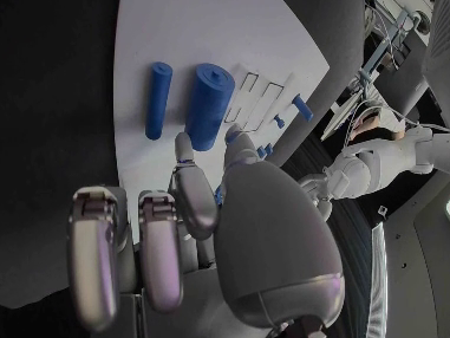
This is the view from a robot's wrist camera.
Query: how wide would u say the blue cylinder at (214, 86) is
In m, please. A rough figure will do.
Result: 0.03 meters
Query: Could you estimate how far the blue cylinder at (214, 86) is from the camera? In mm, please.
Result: 109 millimeters
